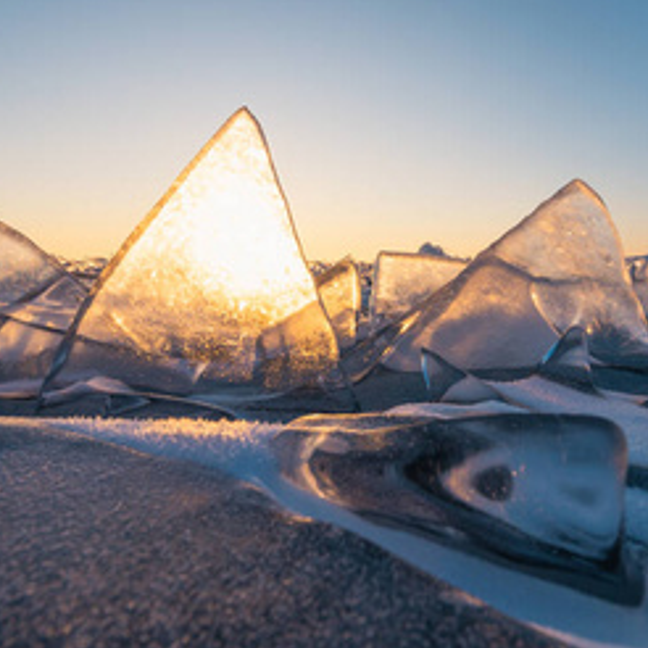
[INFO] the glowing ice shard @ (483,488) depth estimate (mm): 786
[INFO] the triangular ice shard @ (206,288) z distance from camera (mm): 1603
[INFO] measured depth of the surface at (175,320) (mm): 1564
